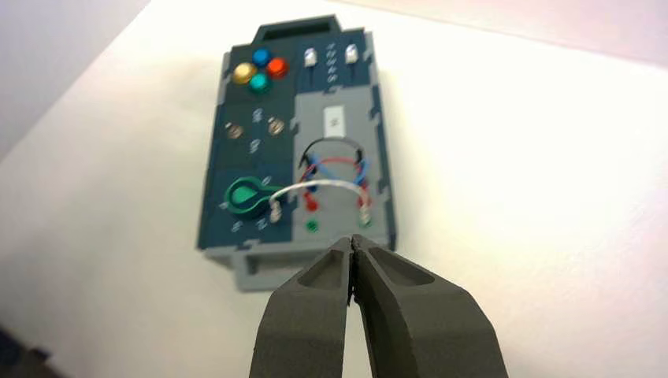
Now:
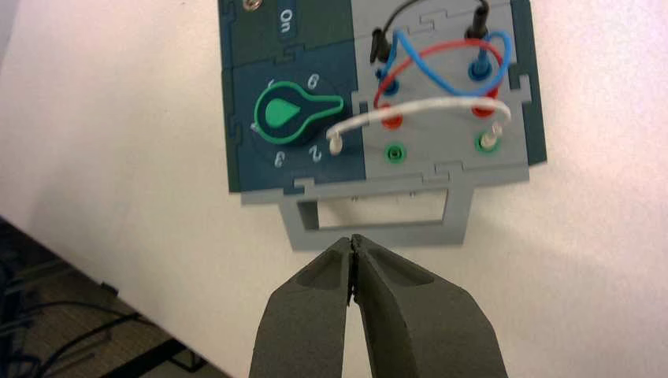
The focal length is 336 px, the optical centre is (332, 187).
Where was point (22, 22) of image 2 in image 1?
[45, 127]
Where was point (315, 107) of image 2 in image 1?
[266, 193]
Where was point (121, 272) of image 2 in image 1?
[63, 335]
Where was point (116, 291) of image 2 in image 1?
[49, 355]
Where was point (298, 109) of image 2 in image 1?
[255, 192]
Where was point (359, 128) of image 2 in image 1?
[291, 210]
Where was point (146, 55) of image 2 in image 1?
[143, 159]
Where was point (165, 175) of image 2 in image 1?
[135, 247]
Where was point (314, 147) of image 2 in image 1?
[260, 221]
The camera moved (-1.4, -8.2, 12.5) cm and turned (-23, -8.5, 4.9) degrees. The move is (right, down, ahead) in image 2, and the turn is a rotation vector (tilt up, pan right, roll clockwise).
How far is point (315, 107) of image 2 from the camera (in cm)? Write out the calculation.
Same point in image 1: (266, 193)
Lens distortion: small
With the camera's turn undone = (266, 193) rotated by (23, 8.5, -4.9) degrees = (309, 57)
Parallax in y = 57 - 107 = -50 px
Pixels from centre = 57 - 187 = -130 px
Depth = (focal length * move down - pixels from centre * move ahead) / parallax = (336 * (-8.2) - (-130) * 12.5) / (-50) = (-2755.2 - (-1625)) / (-50) = -1130.2 / (-50) = 22.6 cm
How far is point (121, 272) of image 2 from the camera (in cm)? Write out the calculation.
Same point in image 1: (63, 335)
Lens distortion: small
With the camera's turn undone = (63, 335) rotated by (23, 8.5, -4.9) degrees = (161, 201)
Parallax in y = 201 - 272 = -71 px
Pixels from centre = 201 - 187 = 14 px
Depth = (focal length * move down - pixels from centre * move ahead) / parallax = (336 * (-8.2) - 14 * 12.5) / (-71) = (-2755.2 - 175) / (-71) = -2930.2 / (-71) = 41.3 cm
